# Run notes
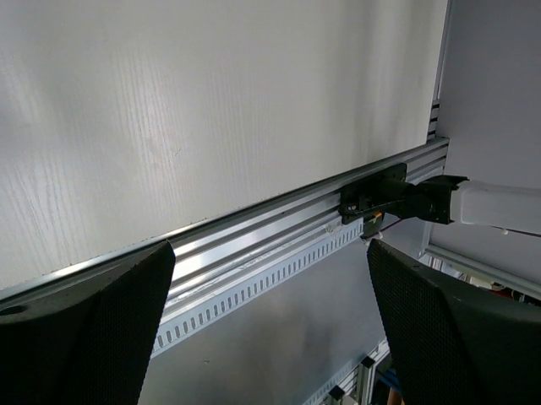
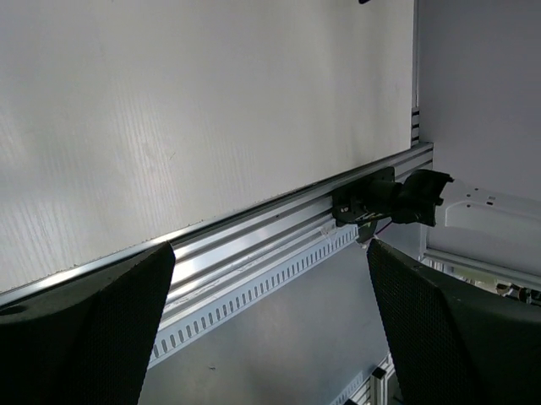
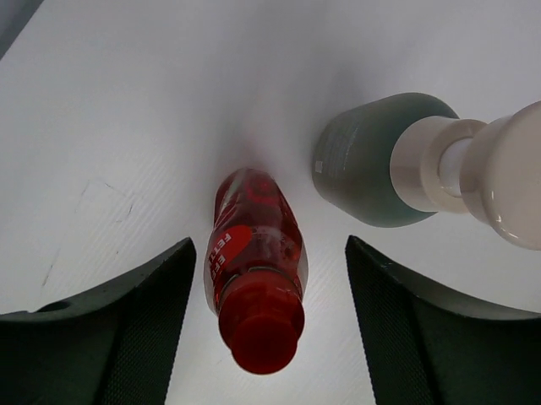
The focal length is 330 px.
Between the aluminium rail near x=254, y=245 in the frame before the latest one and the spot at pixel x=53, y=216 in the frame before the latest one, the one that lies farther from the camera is the aluminium rail near x=254, y=245 in the frame before the latest one.
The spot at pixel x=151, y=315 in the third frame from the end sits 121 millimeters from the camera.
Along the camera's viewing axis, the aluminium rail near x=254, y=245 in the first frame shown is 451 millimeters out.
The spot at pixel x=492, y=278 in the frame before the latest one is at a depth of 804 millimeters.
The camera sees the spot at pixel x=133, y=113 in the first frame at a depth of 298 millimeters.
